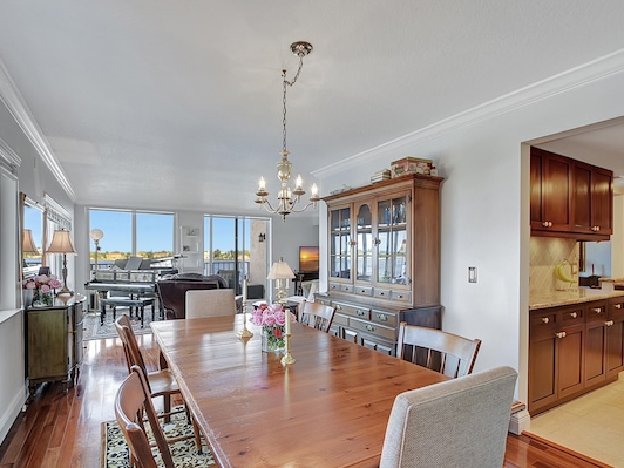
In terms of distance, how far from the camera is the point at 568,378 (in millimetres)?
3111

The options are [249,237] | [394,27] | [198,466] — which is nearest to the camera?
[394,27]

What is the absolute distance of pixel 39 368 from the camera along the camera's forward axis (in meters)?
3.19

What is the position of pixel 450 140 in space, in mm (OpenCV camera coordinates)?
(1236, -835, 3251)

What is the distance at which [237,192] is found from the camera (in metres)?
6.77

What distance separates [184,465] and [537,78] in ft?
11.0

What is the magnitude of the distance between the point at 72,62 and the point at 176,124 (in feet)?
3.62

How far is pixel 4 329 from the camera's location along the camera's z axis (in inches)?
102

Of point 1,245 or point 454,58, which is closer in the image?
point 454,58

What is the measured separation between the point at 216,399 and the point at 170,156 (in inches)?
141

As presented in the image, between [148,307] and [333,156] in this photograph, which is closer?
[333,156]

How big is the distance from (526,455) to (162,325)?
2.64 m

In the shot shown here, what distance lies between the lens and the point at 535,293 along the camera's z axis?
142 inches

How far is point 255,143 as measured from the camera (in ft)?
12.5

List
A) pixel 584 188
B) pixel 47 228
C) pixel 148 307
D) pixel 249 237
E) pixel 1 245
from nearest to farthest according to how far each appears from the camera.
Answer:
pixel 1 245
pixel 584 188
pixel 47 228
pixel 148 307
pixel 249 237

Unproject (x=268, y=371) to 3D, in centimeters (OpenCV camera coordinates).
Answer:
(-21, 64, 169)

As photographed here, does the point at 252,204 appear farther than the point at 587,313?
Yes

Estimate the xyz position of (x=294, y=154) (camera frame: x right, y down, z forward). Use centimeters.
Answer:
(-20, -94, 425)

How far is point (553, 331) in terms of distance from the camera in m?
2.94

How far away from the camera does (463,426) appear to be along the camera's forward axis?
3.10 feet

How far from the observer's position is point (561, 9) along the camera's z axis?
1.73 meters

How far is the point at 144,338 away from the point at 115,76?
4.25 m

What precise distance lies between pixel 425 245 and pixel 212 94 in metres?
2.14
